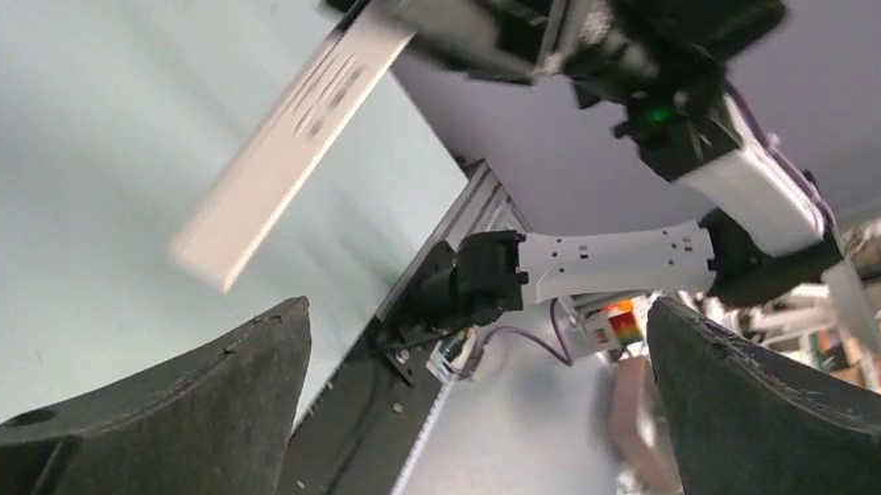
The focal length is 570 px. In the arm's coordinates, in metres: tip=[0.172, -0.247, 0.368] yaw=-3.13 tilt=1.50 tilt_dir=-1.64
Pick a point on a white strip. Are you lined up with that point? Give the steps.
White strip: pixel (227, 229)
Going straight down, the gripper lands at: (47, 480)
Error right in the picture ≈ -0.036 m (measured parallel to the ground, though from here the point appears right of the landing spot)
Error up in the picture ≈ 0.046 m
Picture right, in the arm's axes = (cos(yaw), sin(yaw)) = (cos(-3.13), sin(-3.13)) = (-1.000, -0.012)
Picture up, in the arm's axes = (-sin(yaw), cos(yaw)) = (0.012, -1.000)
Move = error right * picture right + error up * picture up = -0.036 * (-1.000, -0.012) + 0.046 * (0.012, -1.000) = (0.037, -0.046) m
Goal = tip + move = (0.172, -0.247) + (0.037, -0.046) = (0.209, -0.293) m
Length of the move = sqrt(0.037^2 + (-0.046)^2) = 0.059 m
Lined up (within 0.02 m)? 0.059 >= 0.02, so no
